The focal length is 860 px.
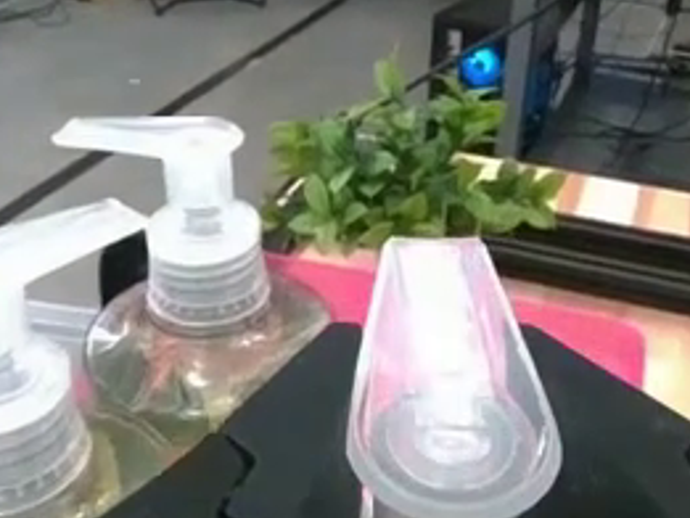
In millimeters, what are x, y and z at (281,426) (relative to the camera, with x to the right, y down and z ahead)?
(-6, 15, 77)

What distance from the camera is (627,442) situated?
0.07 meters

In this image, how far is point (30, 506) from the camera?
0.465 ft

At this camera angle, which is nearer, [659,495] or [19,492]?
[659,495]

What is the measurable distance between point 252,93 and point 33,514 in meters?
2.94

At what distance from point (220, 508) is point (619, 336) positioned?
1.219 feet

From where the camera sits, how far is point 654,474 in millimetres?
67

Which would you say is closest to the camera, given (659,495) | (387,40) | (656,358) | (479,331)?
(659,495)

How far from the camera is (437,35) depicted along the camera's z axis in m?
2.22

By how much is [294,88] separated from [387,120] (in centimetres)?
265.5

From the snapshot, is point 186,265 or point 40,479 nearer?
point 40,479

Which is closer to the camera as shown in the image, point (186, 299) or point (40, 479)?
point (40, 479)

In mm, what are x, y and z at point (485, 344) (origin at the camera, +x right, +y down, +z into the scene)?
(15, 9, 92)

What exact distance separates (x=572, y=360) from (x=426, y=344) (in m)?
0.02

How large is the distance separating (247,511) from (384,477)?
1.8 centimetres

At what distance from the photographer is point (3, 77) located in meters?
3.17

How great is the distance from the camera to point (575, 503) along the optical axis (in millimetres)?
78

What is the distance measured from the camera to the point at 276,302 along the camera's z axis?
0.20 metres

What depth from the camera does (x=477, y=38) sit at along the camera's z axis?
2149 mm

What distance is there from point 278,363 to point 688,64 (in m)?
2.48

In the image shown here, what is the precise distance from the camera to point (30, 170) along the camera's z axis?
99.02 inches

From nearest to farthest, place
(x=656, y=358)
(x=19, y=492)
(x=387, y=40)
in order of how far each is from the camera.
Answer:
(x=19, y=492) < (x=656, y=358) < (x=387, y=40)

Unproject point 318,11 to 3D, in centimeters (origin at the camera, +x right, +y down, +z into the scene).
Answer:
(-11.5, -109.0, 372.5)
